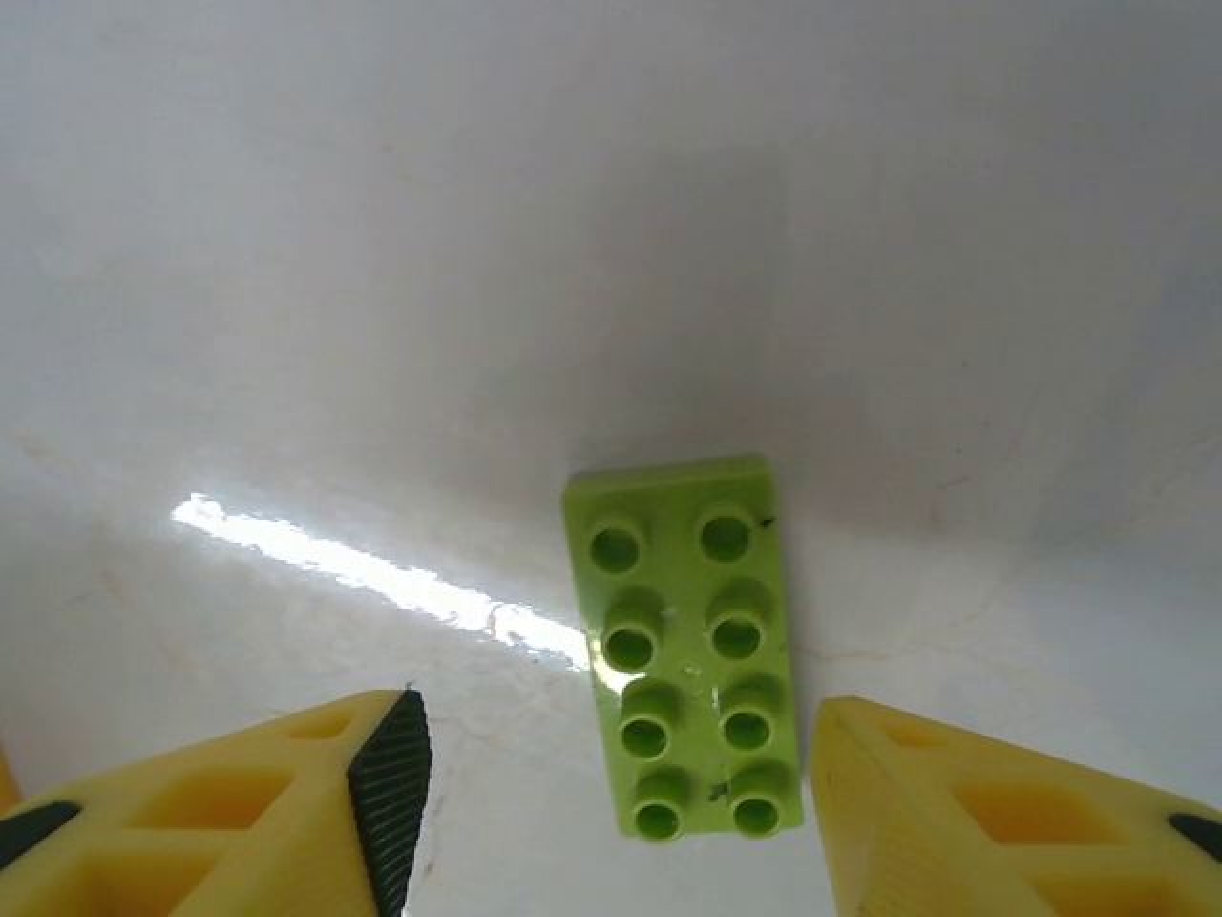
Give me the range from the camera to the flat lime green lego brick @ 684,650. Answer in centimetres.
about 12 cm
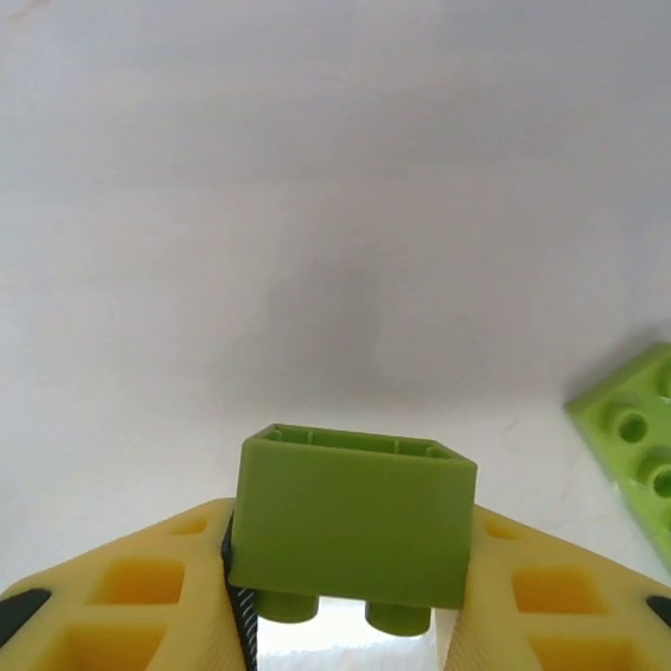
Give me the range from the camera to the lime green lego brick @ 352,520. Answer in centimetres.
about 7 cm
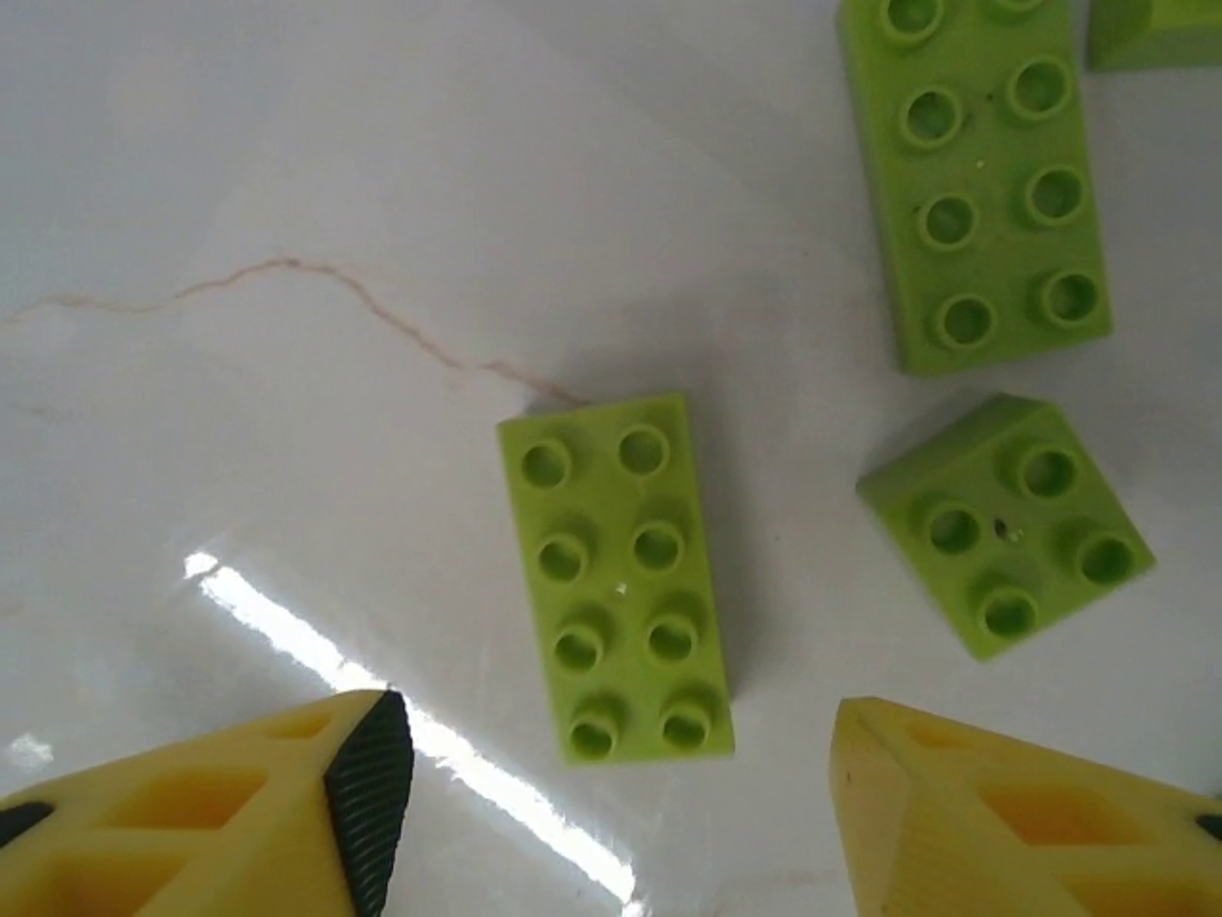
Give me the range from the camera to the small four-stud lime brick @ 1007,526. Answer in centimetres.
about 12 cm
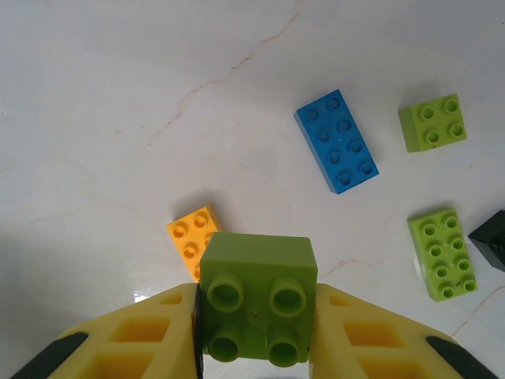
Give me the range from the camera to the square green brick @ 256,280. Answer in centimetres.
about 8 cm
